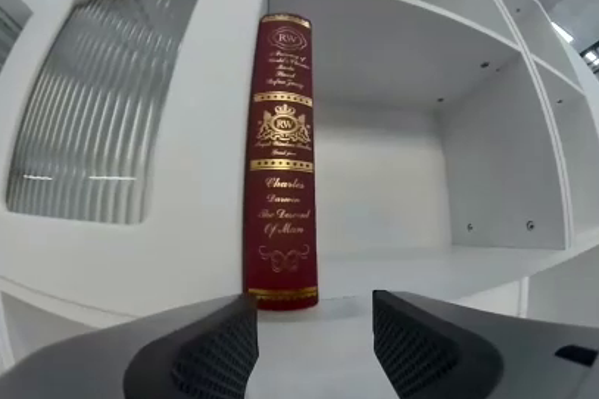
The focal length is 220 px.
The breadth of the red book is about 44mm.
